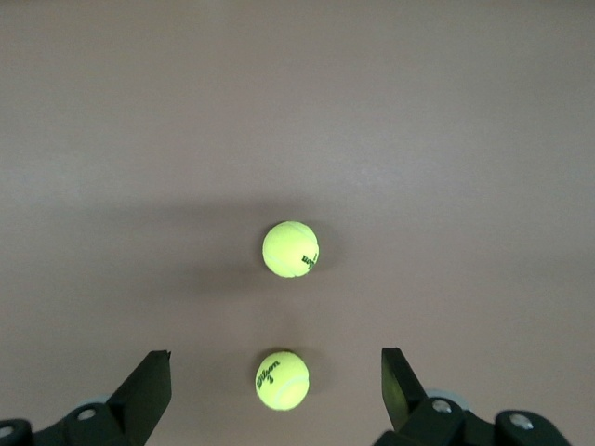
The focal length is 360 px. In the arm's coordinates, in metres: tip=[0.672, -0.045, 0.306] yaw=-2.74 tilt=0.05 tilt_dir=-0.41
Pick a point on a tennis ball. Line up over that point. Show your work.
Tennis ball: pixel (290, 246)
Going straight down, the gripper lands at: (295, 258)
Error right in the picture: about -0.006 m
Error up in the picture: about 0.014 m
Picture right, in the arm's axes = (cos(yaw), sin(yaw)) = (cos(-2.74), sin(-2.74)) = (-0.920, -0.391)
Picture up, in the arm's axes = (-sin(yaw), cos(yaw)) = (0.391, -0.920)
Move = error right * picture right + error up * picture up = -0.006 * (-0.920, -0.391) + 0.014 * (0.391, -0.920) = (0.011, -0.011) m
Target = tip + move = (0.672, -0.045) + (0.011, -0.011) = (0.683, -0.056) m
Distance to move = sqrt(0.011^2 + (-0.011)^2) = 0.016 m
Lined up to begin with (within 0.02 m)? 0.016 < 0.02, so yes
